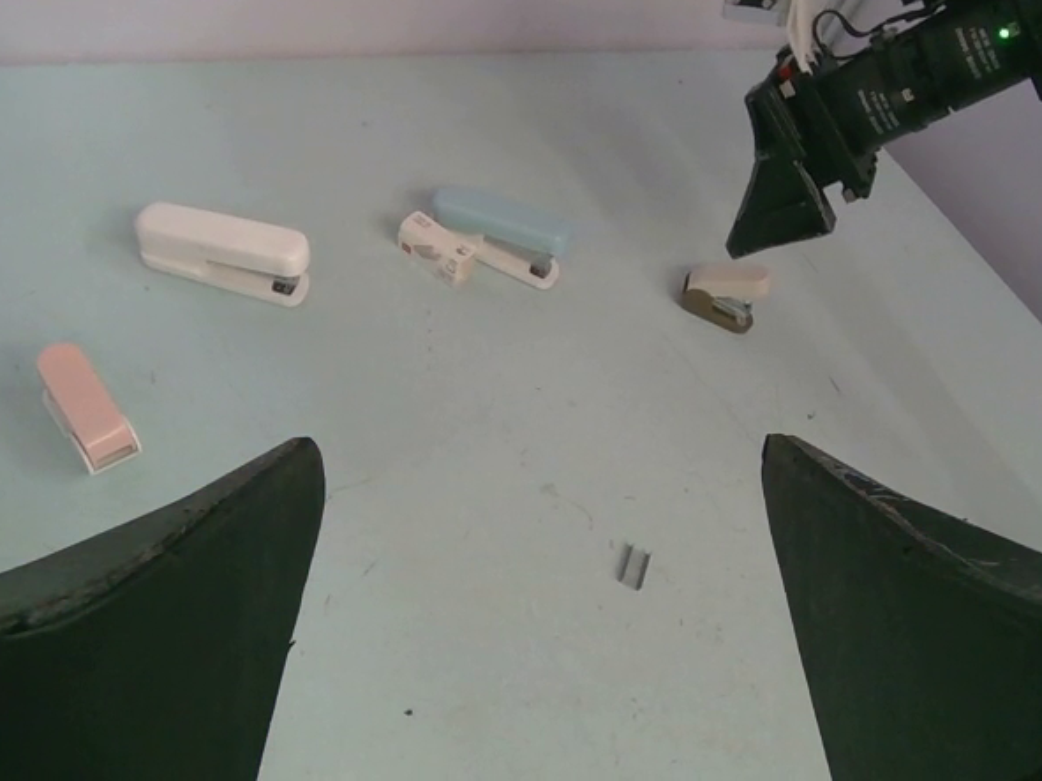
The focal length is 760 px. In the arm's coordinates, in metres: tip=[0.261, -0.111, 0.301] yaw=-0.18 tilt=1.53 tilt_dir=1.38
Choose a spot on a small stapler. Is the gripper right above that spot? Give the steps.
Small stapler: pixel (521, 235)
Spot straight below the gripper: (369, 737)
Offset right in the image ≈ 0.058 m
Offset up in the image ≈ 0.325 m
Image right, in the arm's axes = (cos(yaw), sin(yaw)) = (cos(-0.18), sin(-0.18)) = (0.984, -0.179)
Image up, in the arm's axes = (-sin(yaw), cos(yaw)) = (0.179, 0.984)
Move = offset right × image right + offset up × image up = 0.058 × (0.984, -0.179) + 0.325 × (0.179, 0.984) = (0.115, 0.309) m
Target = tip + move = (0.261, -0.111) + (0.115, 0.309) = (0.376, 0.198) m
Length of the move = √(0.115² + 0.309²) = 0.330 m
Lined up (within 0.02 m)? 0.330 ≥ 0.02, so no
